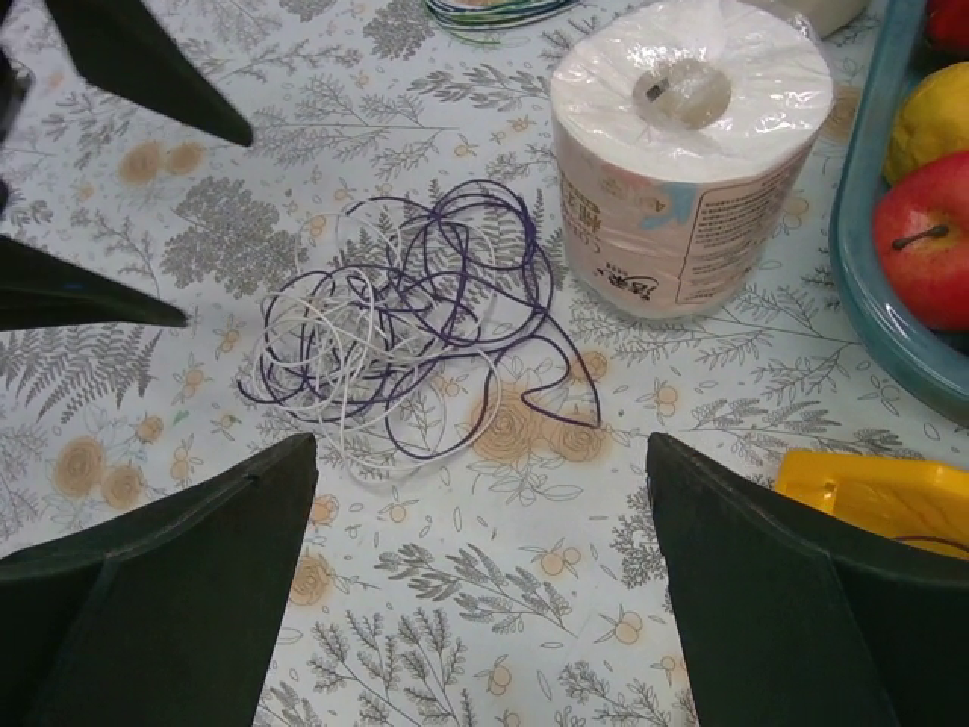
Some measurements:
To look directly at the paper roll, should a person facing the camera head-on turn right or left?
a. left
b. right
a.
Which way should the paper roll slide to get farther from the centre of the photo, left or right?
a. left
b. right
b.
